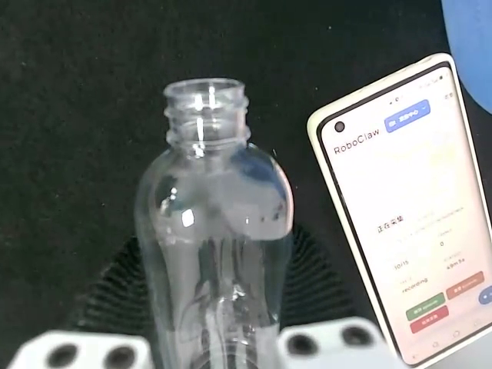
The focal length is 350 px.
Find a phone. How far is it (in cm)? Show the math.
Pixel: (391, 214)
Opposite edges: (349, 240), (482, 191)
Size in the image = √((482 − 349)² + (240 − 191)²) = 142 px
True size ≈ 7.4 cm
Depth = focal length × true size ÷ size in the image = 350 × 7.4 ÷ 142 = 18.2 cm
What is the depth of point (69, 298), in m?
0.16
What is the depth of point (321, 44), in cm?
15.2
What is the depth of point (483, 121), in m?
0.17
